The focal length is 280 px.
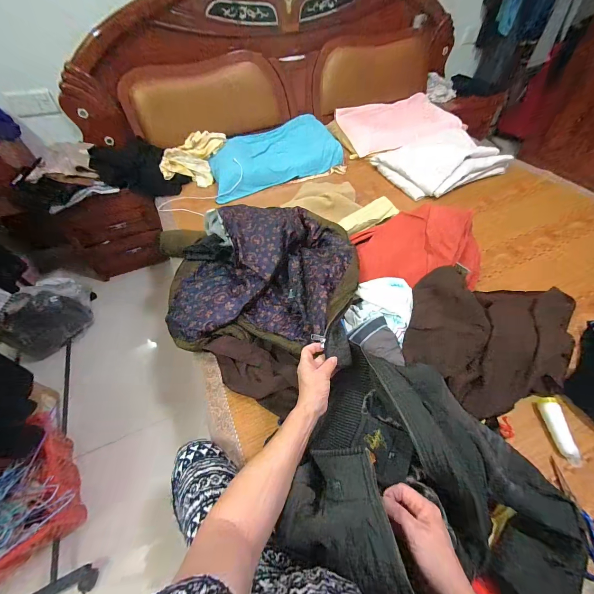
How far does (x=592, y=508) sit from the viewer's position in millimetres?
553

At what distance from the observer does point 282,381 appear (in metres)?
0.73

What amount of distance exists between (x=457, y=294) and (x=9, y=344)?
168.4 cm

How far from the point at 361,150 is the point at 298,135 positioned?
1.216 ft

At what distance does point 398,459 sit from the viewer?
1.554ft

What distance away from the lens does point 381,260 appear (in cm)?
87.3

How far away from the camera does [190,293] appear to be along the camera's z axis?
0.87 m

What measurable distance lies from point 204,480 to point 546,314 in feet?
3.12

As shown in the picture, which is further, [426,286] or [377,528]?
[426,286]

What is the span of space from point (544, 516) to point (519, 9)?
8.046ft

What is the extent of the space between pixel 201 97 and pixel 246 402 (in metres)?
1.56

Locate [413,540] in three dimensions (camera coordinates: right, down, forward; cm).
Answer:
(14.3, 29.9, 33.9)

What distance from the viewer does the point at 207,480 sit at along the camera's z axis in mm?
521

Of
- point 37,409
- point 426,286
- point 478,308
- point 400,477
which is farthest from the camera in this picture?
point 37,409

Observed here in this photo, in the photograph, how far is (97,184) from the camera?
120.2 cm

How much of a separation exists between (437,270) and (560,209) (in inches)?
32.36

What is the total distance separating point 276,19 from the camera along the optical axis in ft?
4.37

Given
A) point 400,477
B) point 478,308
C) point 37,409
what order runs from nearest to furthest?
point 400,477, point 478,308, point 37,409

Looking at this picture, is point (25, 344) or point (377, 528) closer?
point (377, 528)

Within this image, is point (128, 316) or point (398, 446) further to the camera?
point (128, 316)

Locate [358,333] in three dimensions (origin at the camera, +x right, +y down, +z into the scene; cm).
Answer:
(15.5, 9.3, 69.8)

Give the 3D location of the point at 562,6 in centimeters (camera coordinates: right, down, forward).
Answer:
(138.7, -151.5, 144.0)

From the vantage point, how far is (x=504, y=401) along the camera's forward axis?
0.66 meters
